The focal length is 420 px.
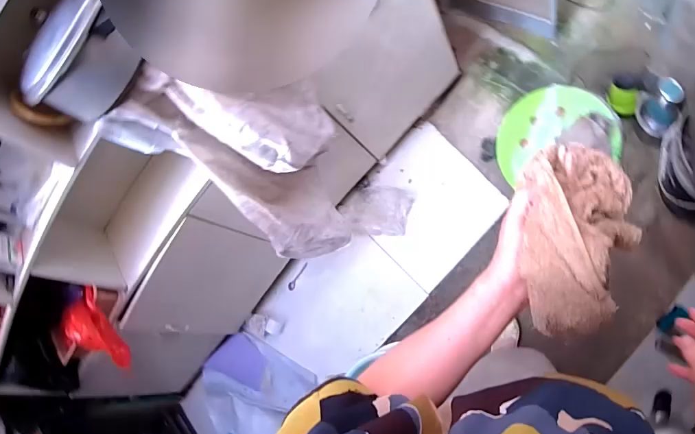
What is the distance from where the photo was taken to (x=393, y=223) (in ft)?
5.233

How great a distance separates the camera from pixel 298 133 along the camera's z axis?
3.397ft

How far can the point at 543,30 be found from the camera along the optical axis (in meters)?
1.405

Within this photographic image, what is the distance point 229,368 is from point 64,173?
119.3 centimetres

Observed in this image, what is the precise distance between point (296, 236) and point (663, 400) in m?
1.243

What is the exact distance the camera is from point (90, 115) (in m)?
0.768

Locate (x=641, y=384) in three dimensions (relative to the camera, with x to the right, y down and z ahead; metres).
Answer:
(0.882, 0.548, 1.002)

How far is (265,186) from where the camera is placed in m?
1.108

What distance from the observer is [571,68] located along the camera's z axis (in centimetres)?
137.7

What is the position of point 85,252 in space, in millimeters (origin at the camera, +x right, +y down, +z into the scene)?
(-844, 120, 1155)

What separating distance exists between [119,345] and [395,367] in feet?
3.413

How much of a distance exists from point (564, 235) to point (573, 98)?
28.24 inches

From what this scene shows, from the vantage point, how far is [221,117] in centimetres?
86.2

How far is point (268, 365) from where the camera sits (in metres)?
1.685

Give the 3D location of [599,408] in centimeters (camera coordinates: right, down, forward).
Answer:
(21.7, 17.9, 30.2)

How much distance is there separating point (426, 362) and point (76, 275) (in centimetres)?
113.8

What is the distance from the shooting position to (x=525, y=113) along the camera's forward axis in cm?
97.5
